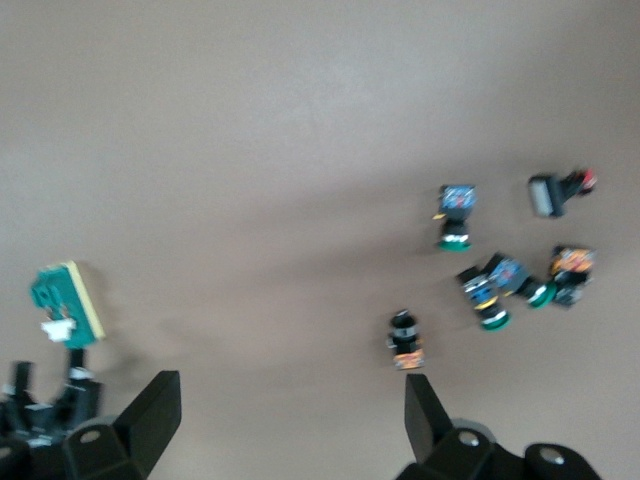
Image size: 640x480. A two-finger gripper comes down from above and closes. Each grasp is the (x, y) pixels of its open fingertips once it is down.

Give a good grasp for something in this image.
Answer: [[501, 294], [531, 264]]

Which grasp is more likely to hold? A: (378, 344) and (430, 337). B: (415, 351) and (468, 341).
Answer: A

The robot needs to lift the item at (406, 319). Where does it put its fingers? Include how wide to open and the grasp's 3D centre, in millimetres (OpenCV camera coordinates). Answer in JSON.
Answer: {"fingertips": [[381, 338], [424, 332]], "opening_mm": 59, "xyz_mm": [109, 127, 524]}

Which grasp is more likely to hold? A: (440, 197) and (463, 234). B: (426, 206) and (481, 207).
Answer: B

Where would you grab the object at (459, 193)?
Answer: [[429, 215], [475, 216]]

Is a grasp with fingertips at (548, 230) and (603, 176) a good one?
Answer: No

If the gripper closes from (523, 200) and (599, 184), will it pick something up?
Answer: Yes

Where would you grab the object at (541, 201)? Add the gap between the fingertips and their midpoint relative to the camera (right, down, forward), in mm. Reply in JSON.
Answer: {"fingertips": [[527, 201], [595, 175]], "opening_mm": 79, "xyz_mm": [283, -63, 456]}

